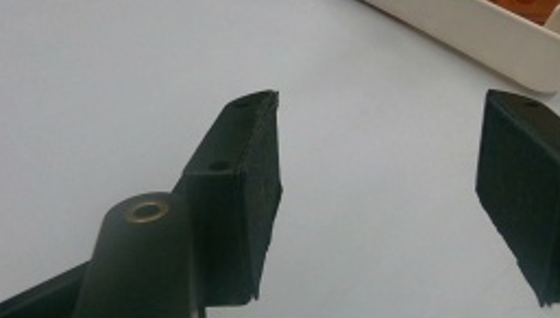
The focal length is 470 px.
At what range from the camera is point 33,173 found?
0.252 metres

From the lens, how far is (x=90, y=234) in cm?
22.9

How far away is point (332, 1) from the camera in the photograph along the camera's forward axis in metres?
0.383

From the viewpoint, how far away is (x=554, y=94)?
1.040 ft

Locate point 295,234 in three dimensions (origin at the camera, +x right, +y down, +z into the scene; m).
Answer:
(0.008, 0.037, 0.233)

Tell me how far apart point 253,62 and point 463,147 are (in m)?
0.148

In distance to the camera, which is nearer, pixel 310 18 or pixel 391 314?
pixel 391 314

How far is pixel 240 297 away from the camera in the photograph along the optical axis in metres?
0.089

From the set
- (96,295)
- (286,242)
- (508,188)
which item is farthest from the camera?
(286,242)

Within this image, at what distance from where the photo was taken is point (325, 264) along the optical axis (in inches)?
8.76

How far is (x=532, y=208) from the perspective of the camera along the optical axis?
0.266 feet

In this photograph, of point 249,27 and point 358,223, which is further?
point 249,27

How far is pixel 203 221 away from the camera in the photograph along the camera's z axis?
0.084 meters

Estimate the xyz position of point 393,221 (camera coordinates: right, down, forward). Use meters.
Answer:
(0.059, 0.032, 0.240)

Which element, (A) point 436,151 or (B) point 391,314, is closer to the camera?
(B) point 391,314

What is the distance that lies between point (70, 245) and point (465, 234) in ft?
0.616

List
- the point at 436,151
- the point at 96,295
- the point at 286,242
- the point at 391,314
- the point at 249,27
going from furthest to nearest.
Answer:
the point at 249,27 > the point at 436,151 > the point at 286,242 > the point at 391,314 > the point at 96,295

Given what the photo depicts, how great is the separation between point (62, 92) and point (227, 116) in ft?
0.727

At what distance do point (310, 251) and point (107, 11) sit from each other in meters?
0.234

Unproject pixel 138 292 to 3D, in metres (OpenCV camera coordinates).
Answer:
(-0.018, 0.017, 0.064)

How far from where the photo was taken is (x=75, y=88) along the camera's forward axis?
0.966 feet

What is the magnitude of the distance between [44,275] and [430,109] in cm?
22.8

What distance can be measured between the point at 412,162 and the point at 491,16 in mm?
119
